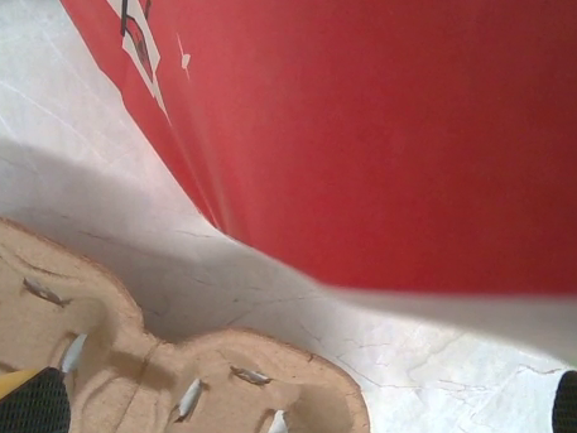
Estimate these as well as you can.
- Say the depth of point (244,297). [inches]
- 10.1 in
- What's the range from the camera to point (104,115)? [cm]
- 23.8 cm
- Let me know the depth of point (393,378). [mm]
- 274 mm
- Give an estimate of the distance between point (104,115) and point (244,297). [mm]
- 112 mm
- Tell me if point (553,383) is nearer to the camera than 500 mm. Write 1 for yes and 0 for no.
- 1
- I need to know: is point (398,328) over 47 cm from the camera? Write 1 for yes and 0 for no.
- 0
